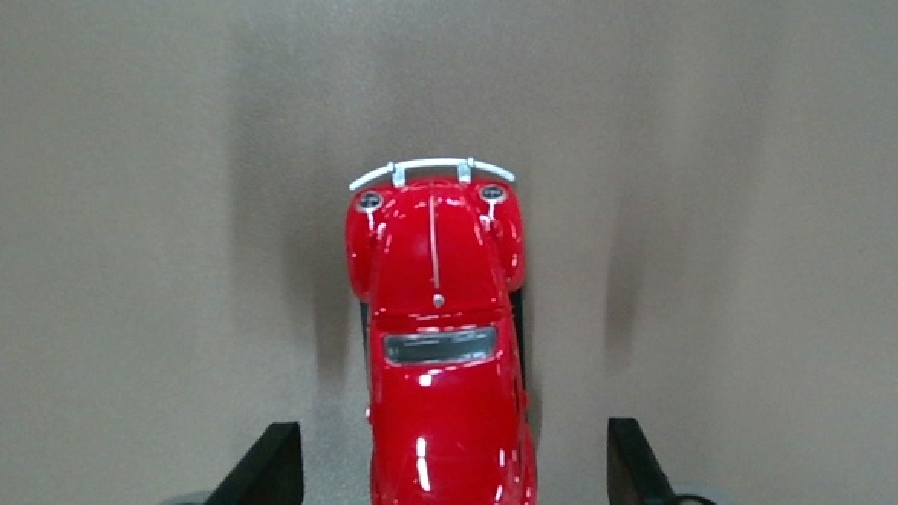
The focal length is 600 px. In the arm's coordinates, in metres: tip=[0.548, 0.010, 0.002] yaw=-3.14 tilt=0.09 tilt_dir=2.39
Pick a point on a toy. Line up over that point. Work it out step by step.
Toy: at (441, 363)
Where the gripper would land: (457, 439)
Offset right in the image ≈ -0.003 m
Offset up in the image ≈ 0.029 m
Image right, in the arm's axes = (cos(yaw), sin(yaw)) = (cos(-3.14), sin(-3.14)) = (-1.000, -0.002)
Image up, in the arm's axes = (-sin(yaw), cos(yaw)) = (0.002, -1.000)
Move = offset right * image right + offset up * image up = -0.003 * (-1.000, -0.002) + 0.029 * (0.002, -1.000) = (0.003, -0.029) m
Target = tip + move = (0.548, 0.010) + (0.003, -0.029) = (0.551, -0.019) m
Distance to move = sqrt(0.003^2 + (-0.029)^2) = 0.029 m
Lined up already (within 0.02 m)? 0.029 >= 0.02, so no
